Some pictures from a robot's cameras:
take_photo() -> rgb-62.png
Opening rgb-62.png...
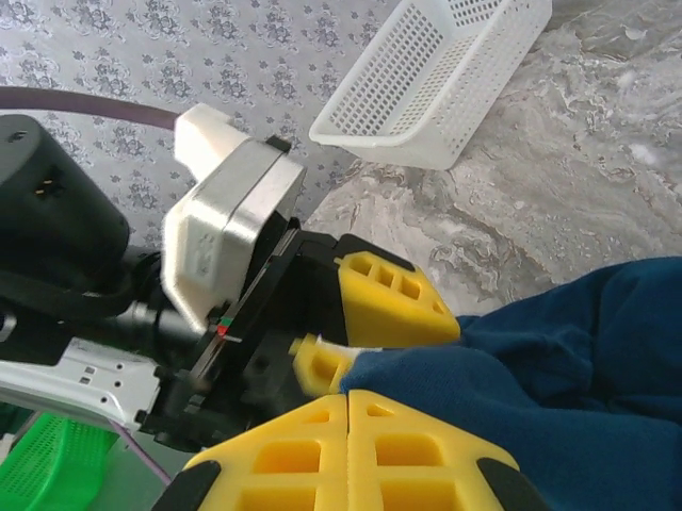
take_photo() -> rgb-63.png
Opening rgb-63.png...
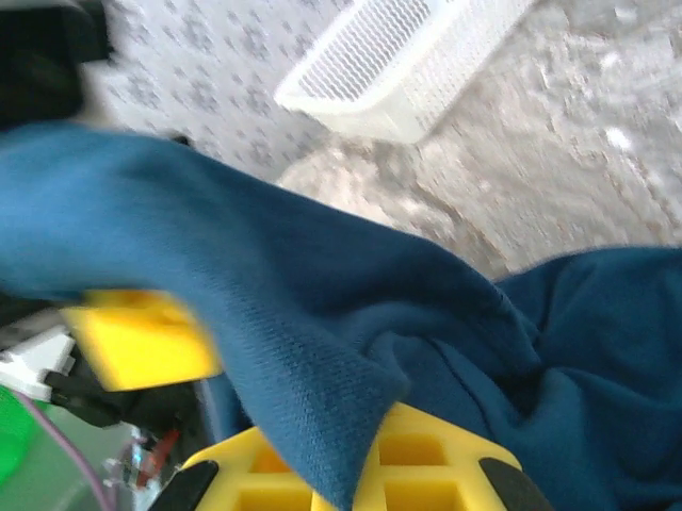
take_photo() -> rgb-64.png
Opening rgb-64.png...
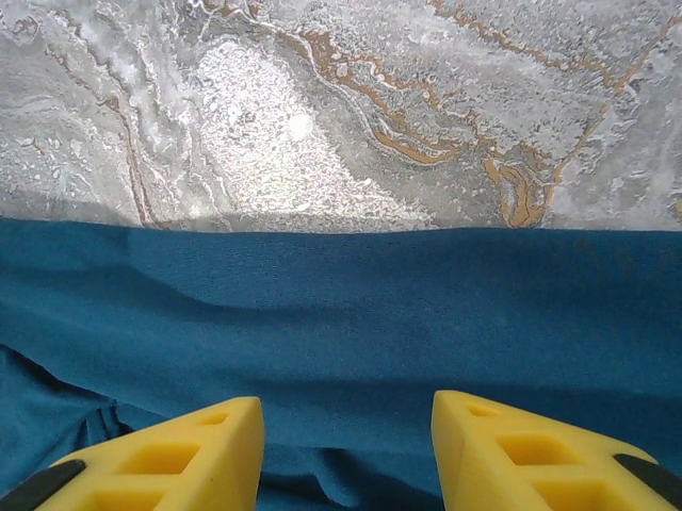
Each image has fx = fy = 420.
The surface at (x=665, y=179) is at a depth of 5.2 inches.
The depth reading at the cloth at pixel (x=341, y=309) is 6.3 inches.
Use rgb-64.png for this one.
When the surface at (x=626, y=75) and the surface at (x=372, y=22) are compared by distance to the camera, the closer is the surface at (x=626, y=75).
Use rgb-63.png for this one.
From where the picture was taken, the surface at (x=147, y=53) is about 23.2 inches away.
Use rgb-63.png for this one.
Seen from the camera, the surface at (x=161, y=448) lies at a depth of 17.8 inches.
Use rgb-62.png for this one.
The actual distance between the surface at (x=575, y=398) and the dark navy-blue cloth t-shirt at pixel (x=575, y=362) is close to 0.9 inches.
